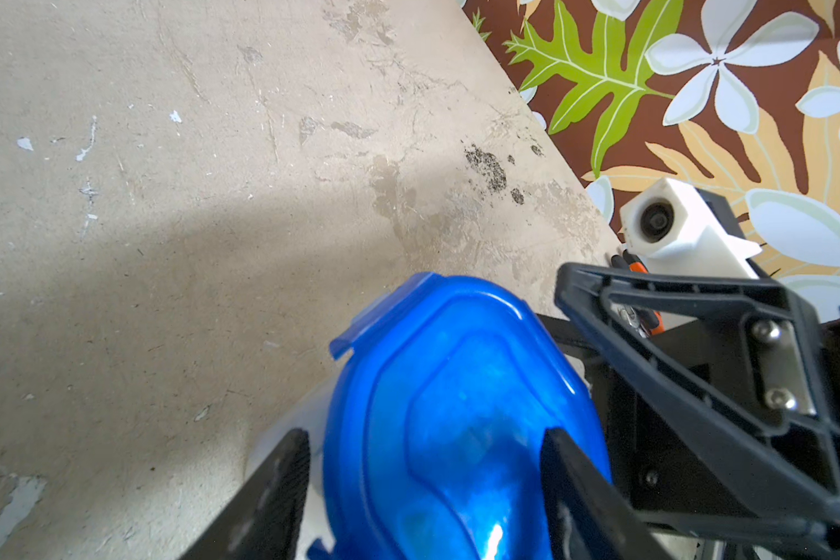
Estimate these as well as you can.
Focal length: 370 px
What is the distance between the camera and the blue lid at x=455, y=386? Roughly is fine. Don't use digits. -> nine centimetres
